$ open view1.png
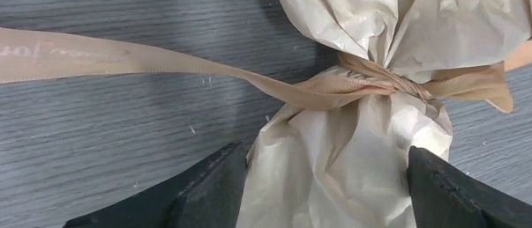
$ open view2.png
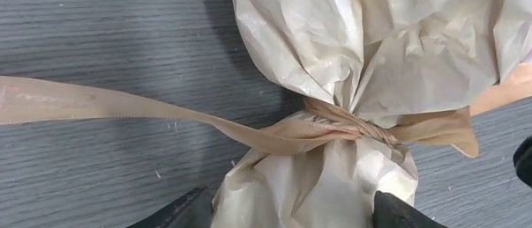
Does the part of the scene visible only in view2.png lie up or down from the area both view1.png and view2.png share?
Up
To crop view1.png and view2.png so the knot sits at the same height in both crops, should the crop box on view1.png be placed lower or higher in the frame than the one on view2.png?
Higher
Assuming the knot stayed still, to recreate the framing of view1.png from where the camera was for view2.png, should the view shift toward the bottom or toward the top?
Toward the bottom
